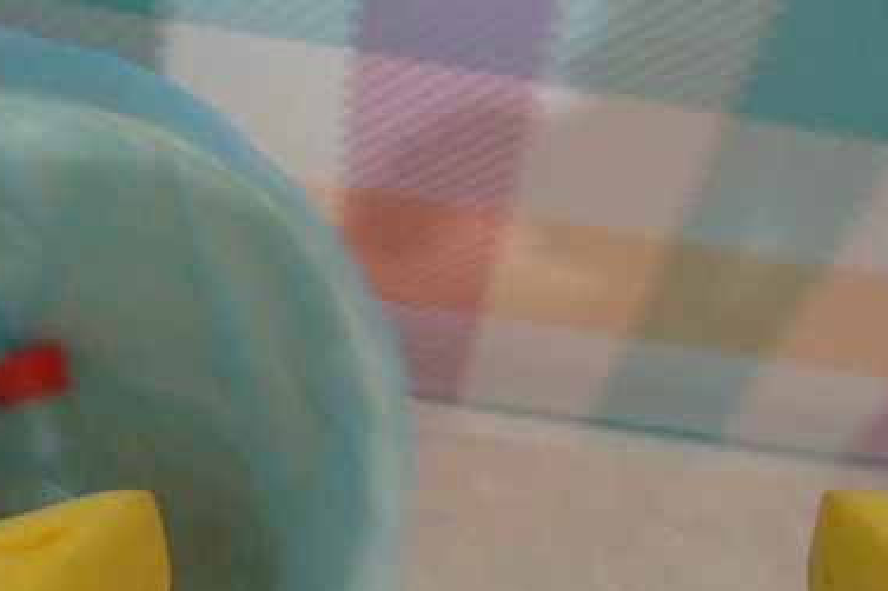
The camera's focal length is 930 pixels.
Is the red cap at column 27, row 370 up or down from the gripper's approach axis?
Down
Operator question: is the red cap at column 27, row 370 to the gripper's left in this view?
Yes
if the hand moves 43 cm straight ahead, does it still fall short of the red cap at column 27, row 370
No
